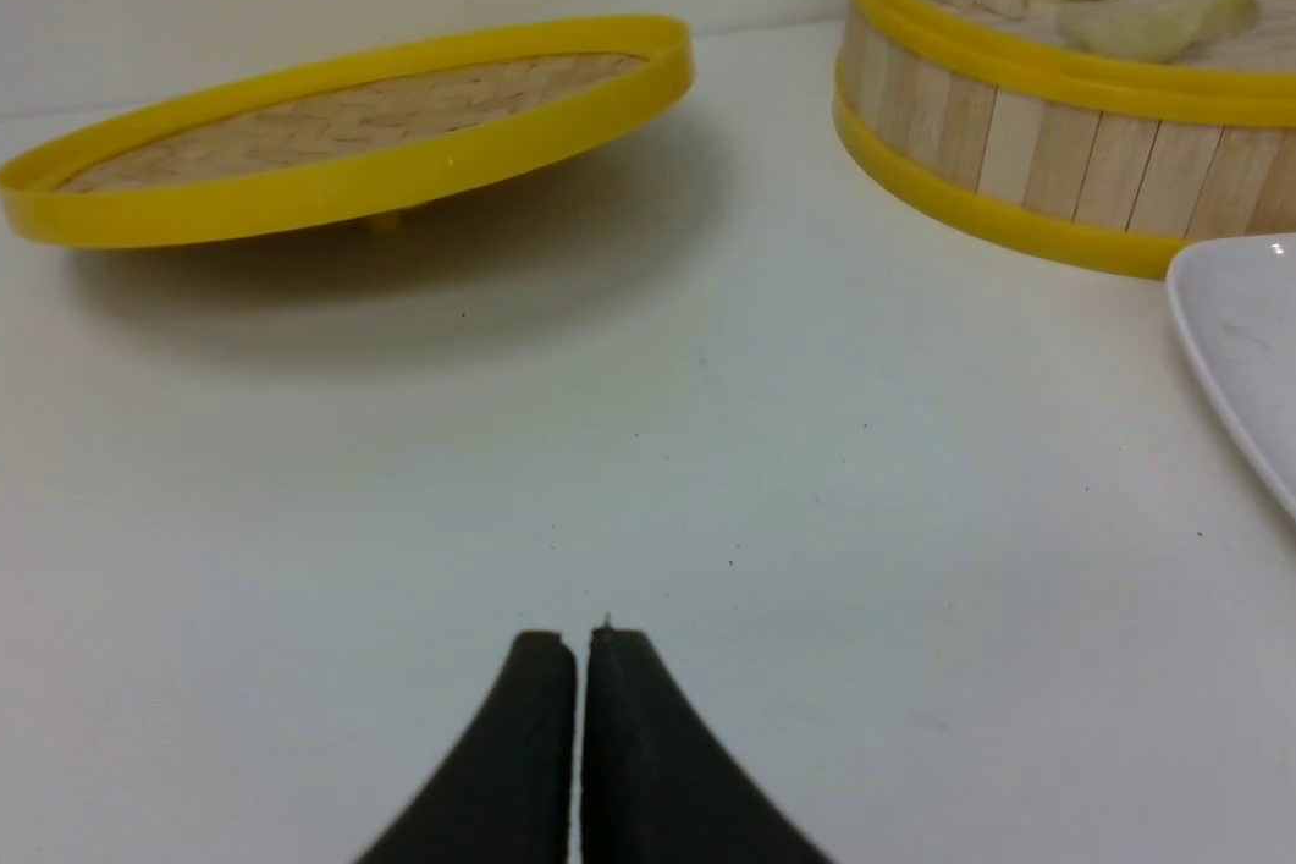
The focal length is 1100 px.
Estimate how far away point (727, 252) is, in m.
0.422
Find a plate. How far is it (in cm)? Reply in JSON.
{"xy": [191, 190], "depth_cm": 31.1}
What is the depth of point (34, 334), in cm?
41.0
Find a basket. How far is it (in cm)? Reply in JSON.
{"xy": [1092, 159], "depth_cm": 37.4}
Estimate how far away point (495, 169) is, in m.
0.321
